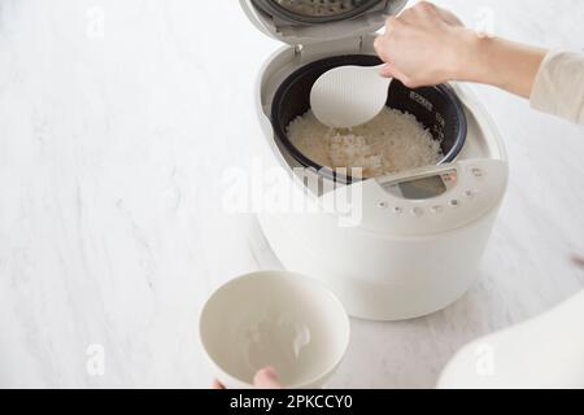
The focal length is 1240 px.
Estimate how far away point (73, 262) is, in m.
1.214
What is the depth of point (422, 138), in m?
1.209
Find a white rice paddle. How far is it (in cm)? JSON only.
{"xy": [349, 96], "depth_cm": 120.2}
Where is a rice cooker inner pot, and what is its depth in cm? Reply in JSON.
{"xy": [399, 99], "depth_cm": 123.4}
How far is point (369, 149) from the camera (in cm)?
120.1
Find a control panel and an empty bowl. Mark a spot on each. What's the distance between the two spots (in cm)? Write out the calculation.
Control panel: at (432, 197), depth ≈ 108.6 cm
Empty bowl: at (274, 330), depth ≈ 111.2 cm
Gap across the image ≈ 18.3 cm
Depth gap = 111.2 - 108.6 = 2.6 cm
Straight-line distance = √(gap across the image² + depth gap²) = √(18.3² + 2.6²) = 18.5 cm
